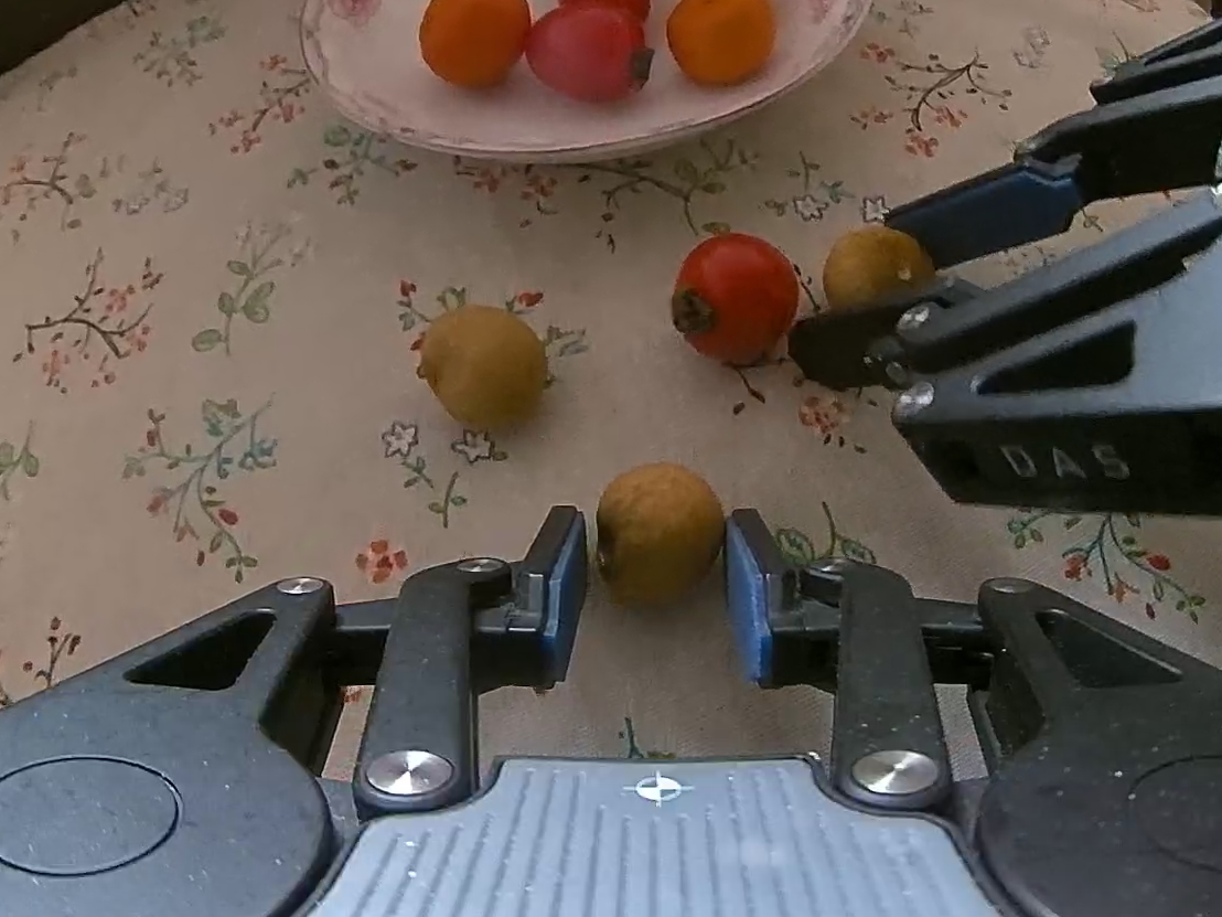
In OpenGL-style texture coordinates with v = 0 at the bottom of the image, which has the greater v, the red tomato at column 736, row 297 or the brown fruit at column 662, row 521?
the red tomato
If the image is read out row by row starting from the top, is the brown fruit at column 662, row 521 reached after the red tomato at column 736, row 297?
yes
